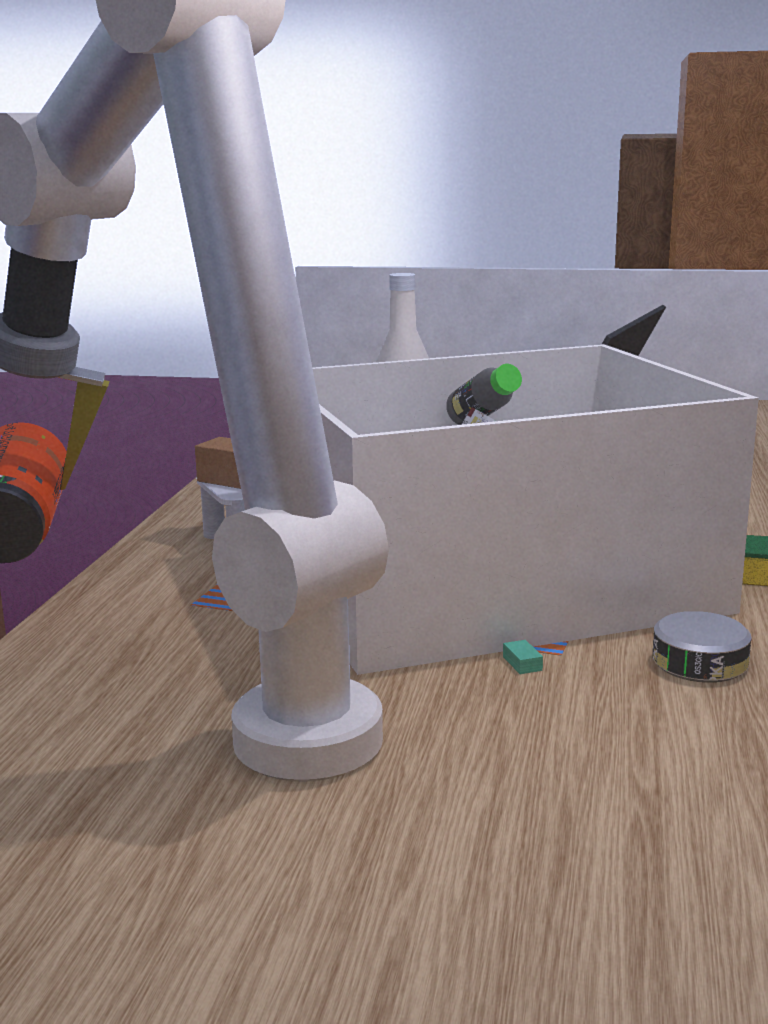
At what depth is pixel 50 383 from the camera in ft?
19.875

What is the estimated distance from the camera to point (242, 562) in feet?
2.830

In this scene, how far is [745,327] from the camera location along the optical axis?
6.646 feet

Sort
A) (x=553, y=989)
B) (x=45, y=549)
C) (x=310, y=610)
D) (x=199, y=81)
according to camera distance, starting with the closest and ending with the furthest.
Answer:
(x=553, y=989) < (x=199, y=81) < (x=310, y=610) < (x=45, y=549)

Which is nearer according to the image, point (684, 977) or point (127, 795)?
point (684, 977)

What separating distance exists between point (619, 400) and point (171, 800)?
723 millimetres

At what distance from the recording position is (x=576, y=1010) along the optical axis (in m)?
0.658

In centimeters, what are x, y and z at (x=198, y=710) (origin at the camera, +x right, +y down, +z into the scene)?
(-15.8, 16.9, 100.0)

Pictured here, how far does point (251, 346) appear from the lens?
0.830 meters

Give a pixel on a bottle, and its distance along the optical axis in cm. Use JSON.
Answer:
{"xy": [484, 392], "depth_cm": 122.9}

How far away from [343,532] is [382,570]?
0.185 ft

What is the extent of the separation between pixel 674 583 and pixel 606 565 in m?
0.081

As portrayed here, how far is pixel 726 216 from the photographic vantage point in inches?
108.99

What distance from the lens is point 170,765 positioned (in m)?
0.915

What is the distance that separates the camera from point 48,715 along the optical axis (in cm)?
99.6

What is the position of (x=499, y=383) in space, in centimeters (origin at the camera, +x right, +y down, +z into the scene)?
(11.8, -13.2, 120.7)

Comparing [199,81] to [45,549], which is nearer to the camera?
[199,81]

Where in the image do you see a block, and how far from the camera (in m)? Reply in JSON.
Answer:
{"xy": [522, 657], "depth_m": 1.057}

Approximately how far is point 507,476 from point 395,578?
135 millimetres
